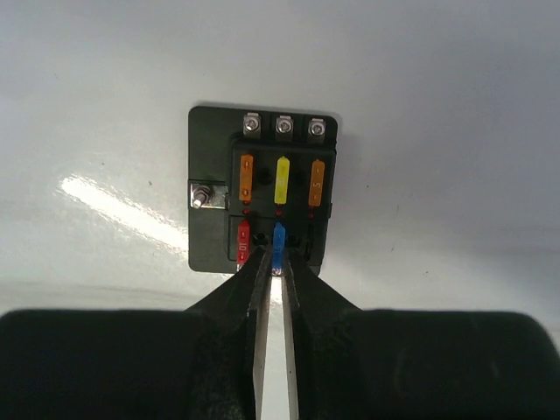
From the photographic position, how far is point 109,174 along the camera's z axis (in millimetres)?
173

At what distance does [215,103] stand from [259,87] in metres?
0.022

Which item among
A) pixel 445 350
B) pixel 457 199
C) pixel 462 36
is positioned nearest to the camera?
pixel 445 350

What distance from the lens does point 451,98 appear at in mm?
162

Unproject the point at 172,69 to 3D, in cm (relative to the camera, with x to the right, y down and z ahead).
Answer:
(-5.1, -6.6, 15.8)

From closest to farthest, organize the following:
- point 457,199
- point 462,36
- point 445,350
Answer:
point 445,350, point 462,36, point 457,199

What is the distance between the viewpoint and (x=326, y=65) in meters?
0.158

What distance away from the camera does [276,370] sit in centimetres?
21.0

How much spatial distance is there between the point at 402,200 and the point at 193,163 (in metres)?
0.107

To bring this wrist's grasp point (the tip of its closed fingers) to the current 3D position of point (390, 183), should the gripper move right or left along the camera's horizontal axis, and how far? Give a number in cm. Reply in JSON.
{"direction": "right", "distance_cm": 6.1}

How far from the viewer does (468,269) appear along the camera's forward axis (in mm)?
189

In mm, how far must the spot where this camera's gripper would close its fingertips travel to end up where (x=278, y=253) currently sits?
6

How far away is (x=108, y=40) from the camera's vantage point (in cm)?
15.5

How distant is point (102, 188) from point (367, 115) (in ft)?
0.453

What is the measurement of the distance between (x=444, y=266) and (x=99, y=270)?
0.629 ft

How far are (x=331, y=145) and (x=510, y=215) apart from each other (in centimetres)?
10.5

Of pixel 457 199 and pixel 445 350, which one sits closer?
pixel 445 350

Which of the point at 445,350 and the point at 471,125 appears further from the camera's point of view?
the point at 471,125

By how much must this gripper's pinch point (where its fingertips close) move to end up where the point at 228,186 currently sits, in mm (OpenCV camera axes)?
(-19, -29, 7)

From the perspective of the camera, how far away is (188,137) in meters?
0.163

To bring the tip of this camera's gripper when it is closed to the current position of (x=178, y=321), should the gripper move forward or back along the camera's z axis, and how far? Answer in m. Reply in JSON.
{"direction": "back", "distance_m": 0.114}

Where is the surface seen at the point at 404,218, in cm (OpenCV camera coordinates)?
(6.4, 0.3, 18.0)

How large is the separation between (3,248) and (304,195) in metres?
0.168

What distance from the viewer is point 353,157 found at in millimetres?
170

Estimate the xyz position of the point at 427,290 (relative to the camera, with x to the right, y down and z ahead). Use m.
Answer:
(0.082, 0.045, 0.194)

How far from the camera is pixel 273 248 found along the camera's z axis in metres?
0.155
